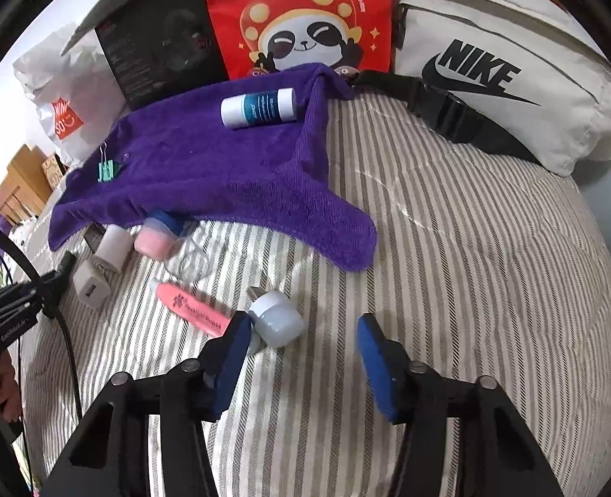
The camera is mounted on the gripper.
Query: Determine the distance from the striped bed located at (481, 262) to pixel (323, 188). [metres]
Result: around 0.118 metres
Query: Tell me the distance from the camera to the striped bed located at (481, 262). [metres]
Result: around 0.139 metres
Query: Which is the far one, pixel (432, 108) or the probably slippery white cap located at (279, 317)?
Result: pixel (432, 108)
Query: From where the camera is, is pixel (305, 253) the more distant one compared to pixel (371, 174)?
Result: nope
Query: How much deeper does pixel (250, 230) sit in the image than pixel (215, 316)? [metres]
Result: around 0.040 metres
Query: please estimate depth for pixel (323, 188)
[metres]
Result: around 0.143 metres
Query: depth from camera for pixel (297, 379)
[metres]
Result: around 0.121 metres
